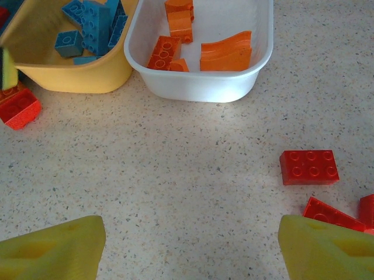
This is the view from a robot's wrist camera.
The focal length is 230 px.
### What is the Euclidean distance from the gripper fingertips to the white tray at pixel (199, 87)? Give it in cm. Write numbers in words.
eighteen centimetres

